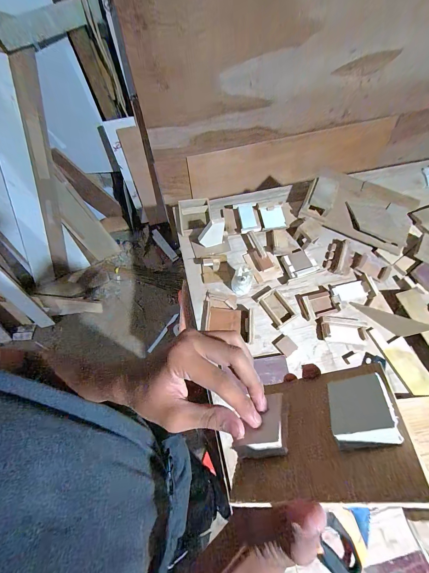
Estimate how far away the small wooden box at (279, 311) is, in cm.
79.6
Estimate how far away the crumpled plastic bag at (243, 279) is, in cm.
78.2
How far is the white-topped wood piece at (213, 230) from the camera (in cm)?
82.7
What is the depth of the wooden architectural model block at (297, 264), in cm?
82.7
